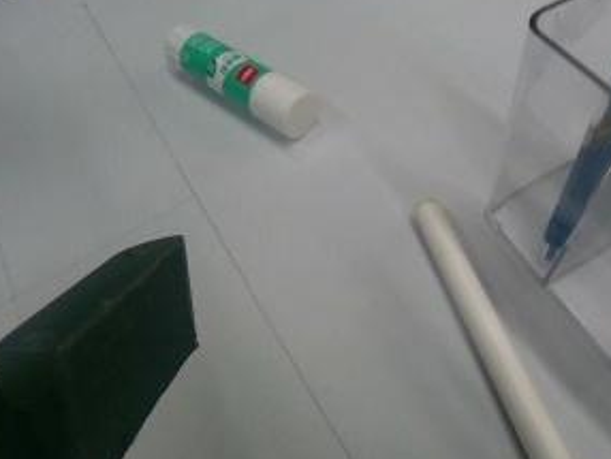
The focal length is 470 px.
<question>Distance from the green-and-white glue stick near column 276, row 99 to the white stick near column 535, row 428, in centimeters? Just the number.</question>
<answer>18.0</answer>
<question>The green-and-white glue stick near column 276, row 99: how wide, in centimeters? Just the number.</question>
<answer>2.3</answer>
<question>In this picture, how far from the camera is the white stick near column 535, row 428, in centimeters? Just the number.</question>
<answer>15.9</answer>
